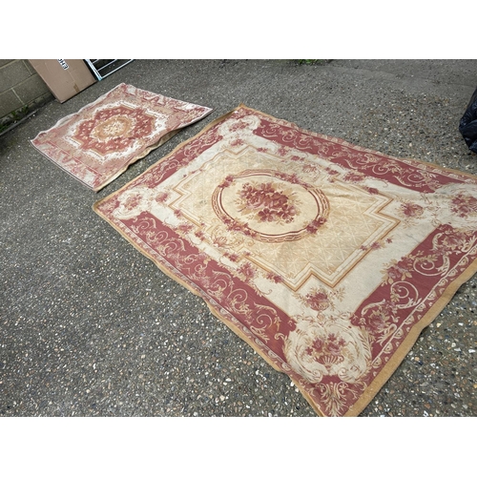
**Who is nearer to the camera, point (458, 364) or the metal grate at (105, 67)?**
point (458, 364)

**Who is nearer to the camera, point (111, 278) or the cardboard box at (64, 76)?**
point (111, 278)

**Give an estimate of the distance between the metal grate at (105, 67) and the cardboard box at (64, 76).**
They're about 46.7 cm apart.

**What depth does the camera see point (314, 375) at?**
Its depth is about 160.6 cm.

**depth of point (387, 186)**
Its depth is about 202.3 cm.

